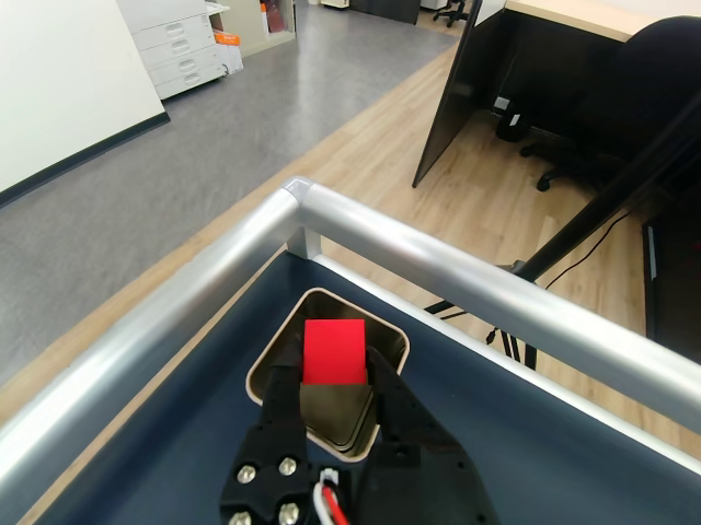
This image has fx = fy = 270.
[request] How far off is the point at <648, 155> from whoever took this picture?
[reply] 30.3 centimeters
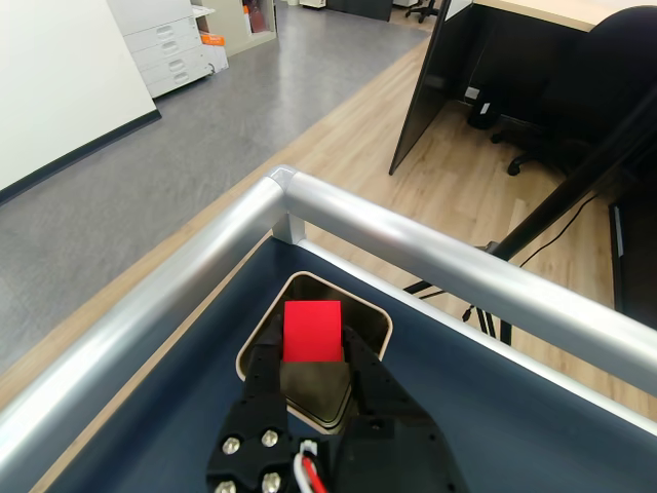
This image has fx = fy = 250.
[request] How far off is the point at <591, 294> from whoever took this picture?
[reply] 96.8 centimeters
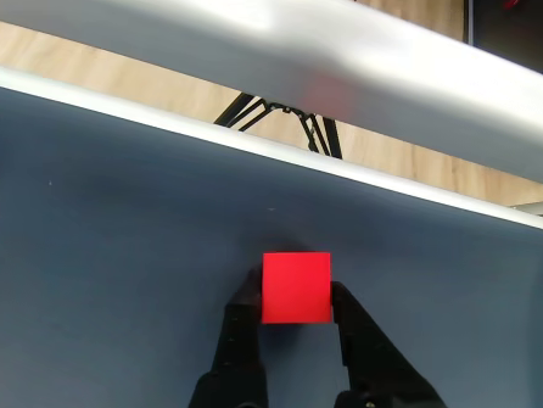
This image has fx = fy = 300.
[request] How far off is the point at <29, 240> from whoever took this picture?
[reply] 14.9 centimeters
